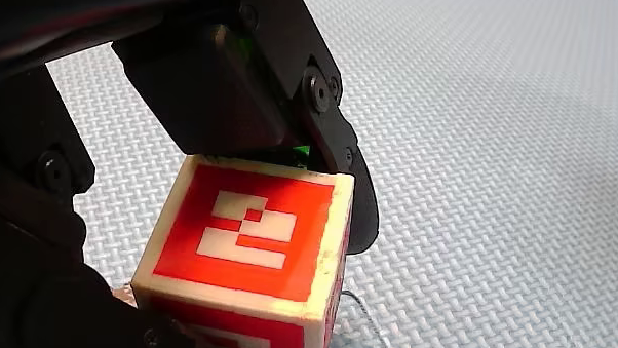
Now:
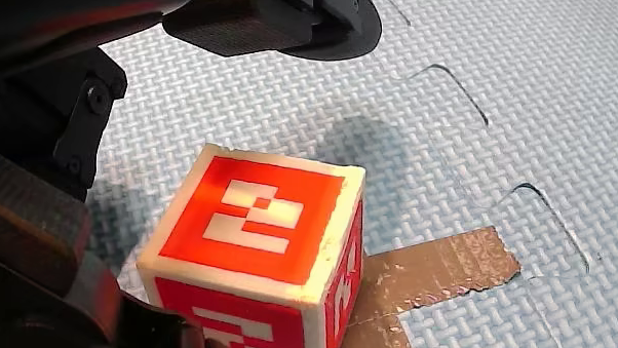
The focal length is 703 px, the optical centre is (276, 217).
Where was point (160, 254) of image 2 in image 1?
moved
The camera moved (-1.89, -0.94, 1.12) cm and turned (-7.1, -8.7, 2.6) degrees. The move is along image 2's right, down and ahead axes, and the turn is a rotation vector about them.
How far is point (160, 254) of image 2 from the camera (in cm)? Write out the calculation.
Match in image 1: it moved, so can't triangulate
Estimated depth: about 11.4 cm
